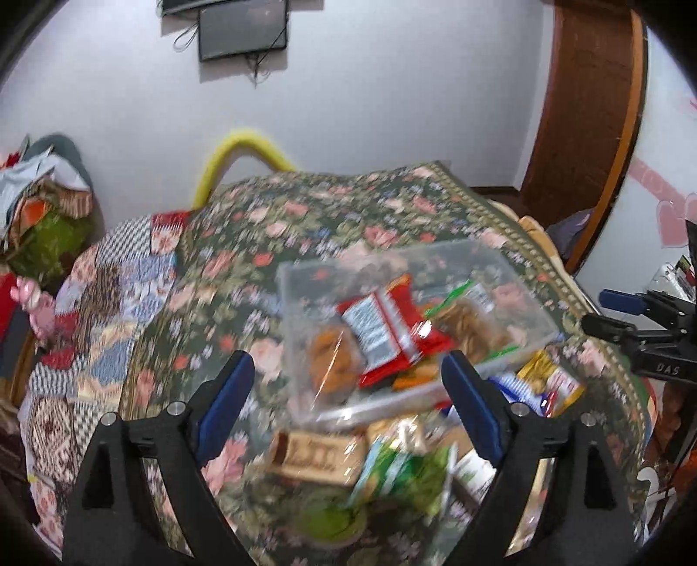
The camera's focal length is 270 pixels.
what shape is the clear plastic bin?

Rectangular, open-topped

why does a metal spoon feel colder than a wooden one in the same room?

Metal conducts heat away from your hand faster than wood does, even though both are at the same temperature.

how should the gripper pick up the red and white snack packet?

Pinch it gently near an edge so the contents don't get crushed and the packet doesn't burst.

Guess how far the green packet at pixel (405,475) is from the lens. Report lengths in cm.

14.2 cm

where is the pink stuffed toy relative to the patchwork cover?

The pink toy is next to the patchwork cover, on its left side.

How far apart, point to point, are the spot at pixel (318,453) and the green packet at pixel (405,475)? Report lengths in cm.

6.5 cm

